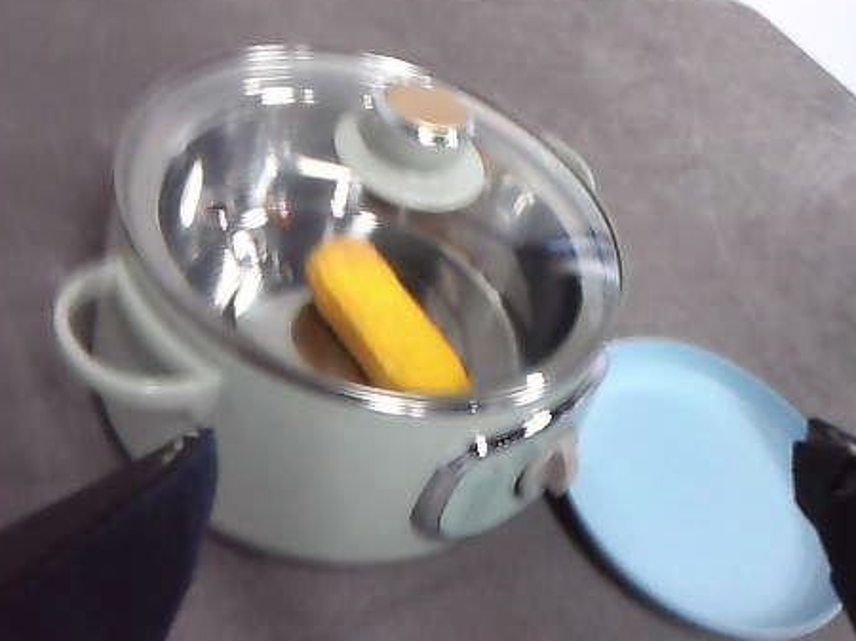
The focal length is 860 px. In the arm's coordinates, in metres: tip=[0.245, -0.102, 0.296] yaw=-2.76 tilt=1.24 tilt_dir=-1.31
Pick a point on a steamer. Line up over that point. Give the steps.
Steamer: pixel (305, 468)
Spot straight below the gripper: below the image
Gap right in the image ≈ -0.022 m
Gap up in the image ≈ 0.131 m
Image right, in the arm's axes = (cos(yaw), sin(yaw)) = (cos(-2.76), sin(-2.76)) = (-0.928, -0.372)
Image up, in the arm's axes = (-sin(yaw), cos(yaw)) = (0.372, -0.928)
Move = gap right * image right + gap up * image up = -0.022 * (-0.928, -0.372) + 0.131 * (0.372, -0.928) = (0.069, -0.113) m
Target = tip + move = (0.245, -0.102) + (0.069, -0.113) = (0.314, -0.215) m
Length of the move = sqrt(0.069^2 + (-0.113)^2) = 0.132 m
Lined up to begin with (within 0.02 m)? 0.132 >= 0.02, so no
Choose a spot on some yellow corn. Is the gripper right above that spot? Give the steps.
Yellow corn: pixel (385, 316)
Spot straight below the gripper: below the image
Gap right in the image ≈ 0.002 m
Gap up in the image ≈ 0.239 m
Image right, in the arm's axes = (cos(yaw), sin(yaw)) = (cos(-2.76), sin(-2.76)) = (-0.928, -0.372)
Image up, in the arm's axes = (-sin(yaw), cos(yaw)) = (0.372, -0.928)
Move = gap right * image right + gap up * image up = 0.002 * (-0.928, -0.372) + 0.239 * (0.372, -0.928) = (0.087, -0.223) m
Target = tip + move = (0.245, -0.102) + (0.087, -0.223) = (0.332, -0.325) m
Length of the move = sqrt(0.087^2 + (-0.223)^2) = 0.239 m
Lined up (within 0.02 m)? 0.239 >= 0.02, so no
